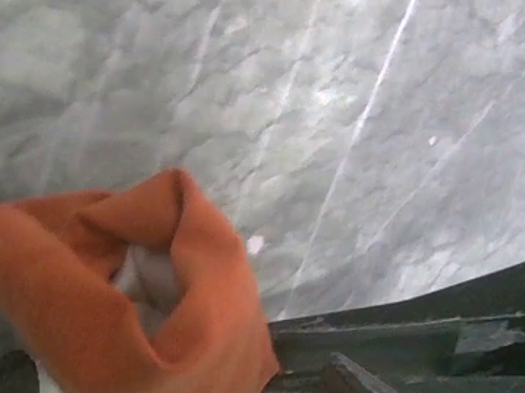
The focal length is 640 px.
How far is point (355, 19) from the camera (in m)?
0.189
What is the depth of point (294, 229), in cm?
20.4
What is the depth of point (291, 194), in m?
0.197
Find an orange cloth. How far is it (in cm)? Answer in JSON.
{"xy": [170, 386], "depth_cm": 12.0}
